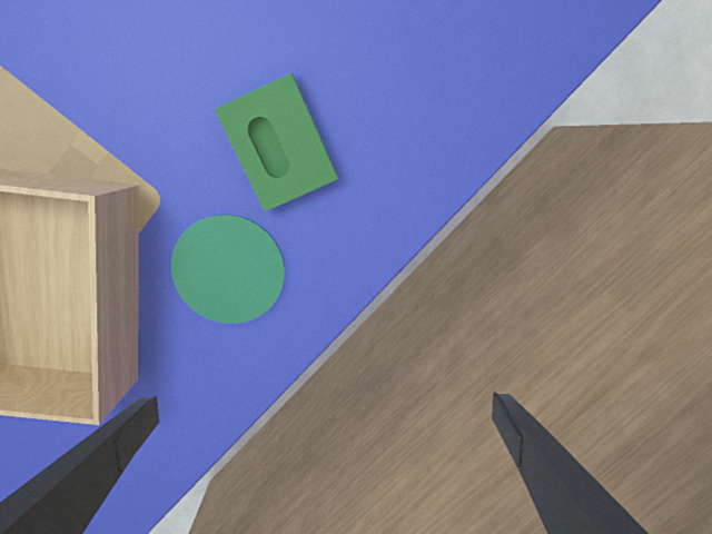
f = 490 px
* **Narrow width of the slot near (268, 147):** 2 cm
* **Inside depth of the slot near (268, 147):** 1 cm
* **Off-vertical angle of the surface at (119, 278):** 0°
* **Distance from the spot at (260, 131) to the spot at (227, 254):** 10 cm
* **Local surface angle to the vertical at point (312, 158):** 90°
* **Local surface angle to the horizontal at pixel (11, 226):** 0°
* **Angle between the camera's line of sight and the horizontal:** 75°
